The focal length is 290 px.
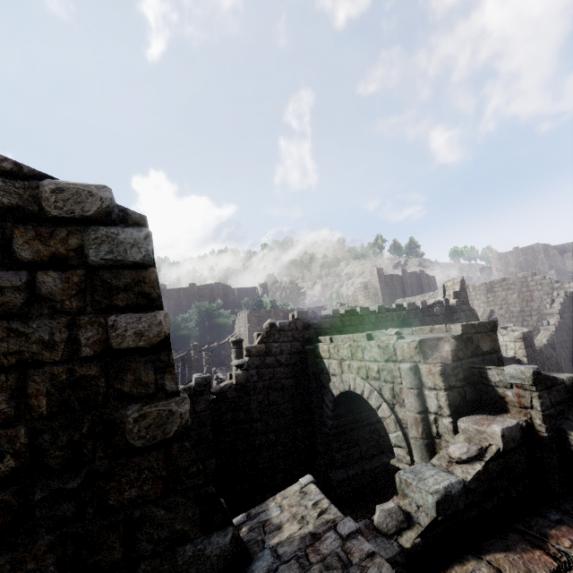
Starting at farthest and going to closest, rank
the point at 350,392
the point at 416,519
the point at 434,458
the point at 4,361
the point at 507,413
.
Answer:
1. the point at 350,392
2. the point at 507,413
3. the point at 434,458
4. the point at 416,519
5. the point at 4,361

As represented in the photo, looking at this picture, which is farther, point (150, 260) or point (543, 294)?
point (543, 294)

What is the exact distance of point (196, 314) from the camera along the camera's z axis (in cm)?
4309

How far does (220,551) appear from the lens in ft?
9.61

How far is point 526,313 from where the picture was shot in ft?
82.2

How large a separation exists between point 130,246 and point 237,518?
4.11 metres

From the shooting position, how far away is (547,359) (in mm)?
18781

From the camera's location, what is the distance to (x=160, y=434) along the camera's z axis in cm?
293

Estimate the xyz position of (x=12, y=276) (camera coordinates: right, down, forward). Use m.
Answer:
(-2.60, -0.10, 2.71)

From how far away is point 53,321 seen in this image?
2773 millimetres

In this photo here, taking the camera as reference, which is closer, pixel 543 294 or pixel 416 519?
pixel 416 519

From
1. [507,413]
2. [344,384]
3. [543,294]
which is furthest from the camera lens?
[543,294]

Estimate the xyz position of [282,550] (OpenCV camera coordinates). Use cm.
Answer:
(-4, 281, 306)

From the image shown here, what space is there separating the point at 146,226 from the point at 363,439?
9694 millimetres

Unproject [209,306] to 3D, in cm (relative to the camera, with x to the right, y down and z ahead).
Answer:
(-1160, 302, 4291)

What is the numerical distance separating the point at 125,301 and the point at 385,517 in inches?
178

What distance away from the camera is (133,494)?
276 centimetres

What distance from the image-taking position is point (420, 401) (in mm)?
6074

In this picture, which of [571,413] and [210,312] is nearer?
[571,413]

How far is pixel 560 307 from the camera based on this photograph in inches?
830

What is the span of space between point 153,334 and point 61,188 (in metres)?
1.79

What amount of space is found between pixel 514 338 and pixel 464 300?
531cm

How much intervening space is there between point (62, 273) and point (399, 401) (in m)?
6.84
